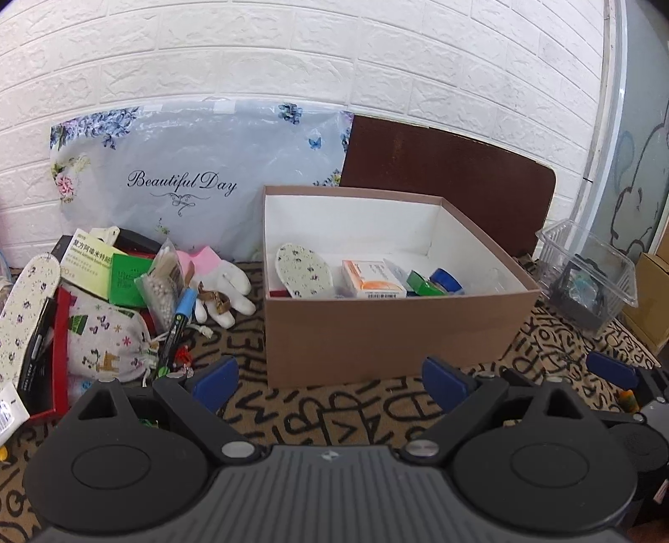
distance camera to the spot at (208, 49):
0.332 m
nearer to lens (the dark brown board seen at (447, 175) / the brown cardboard box seen at (389, 330)):
the brown cardboard box
nearer to lens (the blue-capped marker seen at (177, 326) / the white glove seen at (227, 288)):
the blue-capped marker
point-to-point distance the brown cardboard box seen at (389, 330)–the drawstring bag seen at (107, 339):
0.265 m
which nearer the spot at (449, 72) vs the drawstring bag seen at (107, 339):
the drawstring bag seen at (107, 339)
the orange medicine box seen at (372, 279) range from camera:
0.405 m
farther from lens, the spot at (230, 323) or the floral plastic bag seen at (187, 175):
the floral plastic bag seen at (187, 175)
the spot at (522, 353) or the spot at (368, 140) farther away:
the spot at (368, 140)
